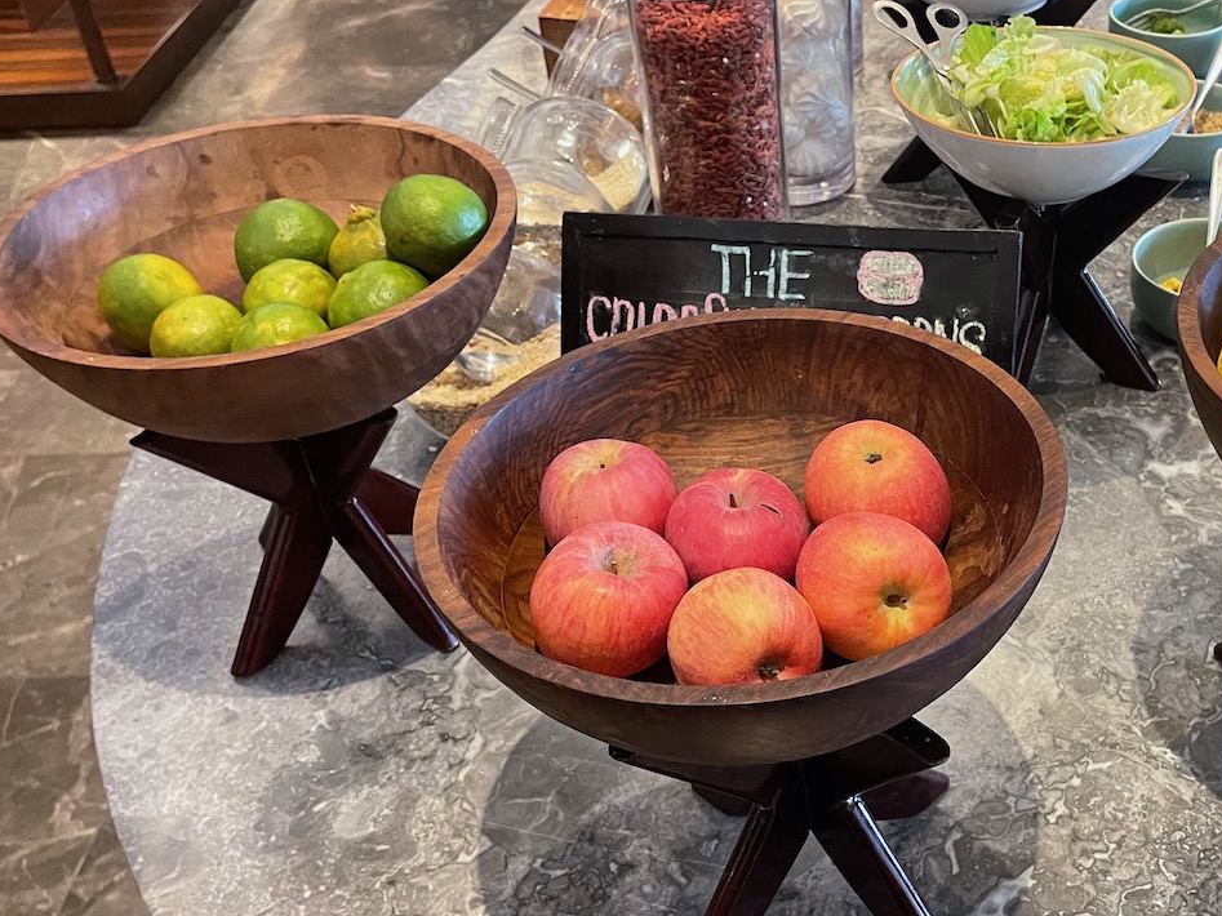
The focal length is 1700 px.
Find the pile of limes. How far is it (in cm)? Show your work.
Position in the image: (296, 274)
Edges: (110, 324), (485, 216)
Apparent size = √((485 - 110)² + (324 - 216)²) = 390 px
Actual size ≈ 24.7 cm
Distance from the camera = focal length · actual size / apparent size = 1700 · 24.7 / 390 = 107.7 cm
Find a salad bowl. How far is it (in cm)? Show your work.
Position in the image: (1047, 124)
Edges: (911, 128), (1190, 97)
Apparent size = √((1190 - 911)² + (128 - 97)²) = 281 px
Actual size ≈ 20.9 cm
Distance from the camera = focal length · actual size / apparent size = 1700 · 20.9 / 281 = 126.4 cm
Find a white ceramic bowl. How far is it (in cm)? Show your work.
Position in the image: (1027, 155)
Edges: (919, 136), (1171, 128)
Apparent size = √((1171 - 919)² + (136 - 128)²) = 252 px
Actual size ≈ 18.5 cm
Distance from the camera = focal length · actual size / apparent size = 1700 · 18.5 / 252 = 124.8 cm
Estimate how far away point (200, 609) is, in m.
1.209
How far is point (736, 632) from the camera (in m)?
0.845
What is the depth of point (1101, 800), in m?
1.064
